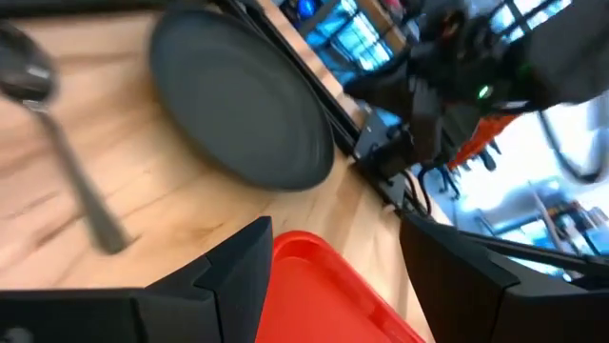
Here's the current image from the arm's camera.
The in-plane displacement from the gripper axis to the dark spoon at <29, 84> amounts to 8.2 inches left and 1.6 inches up.
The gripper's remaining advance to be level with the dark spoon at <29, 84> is 5.0 inches.
